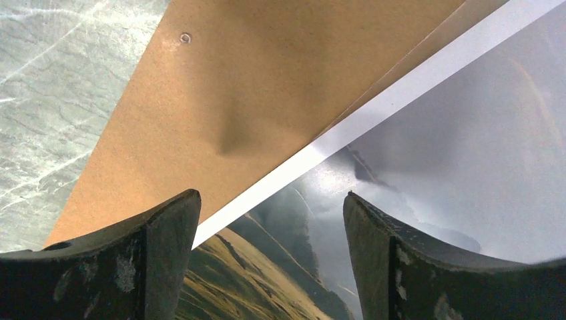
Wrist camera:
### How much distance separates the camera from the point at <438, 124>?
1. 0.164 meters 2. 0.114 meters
1

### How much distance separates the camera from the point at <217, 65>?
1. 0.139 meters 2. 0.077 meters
1

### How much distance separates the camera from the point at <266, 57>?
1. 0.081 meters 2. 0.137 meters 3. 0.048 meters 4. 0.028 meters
2

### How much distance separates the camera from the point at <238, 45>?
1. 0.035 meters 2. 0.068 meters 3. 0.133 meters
3

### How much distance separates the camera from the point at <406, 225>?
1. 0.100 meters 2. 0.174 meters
1

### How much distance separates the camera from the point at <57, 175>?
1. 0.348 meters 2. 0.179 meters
2

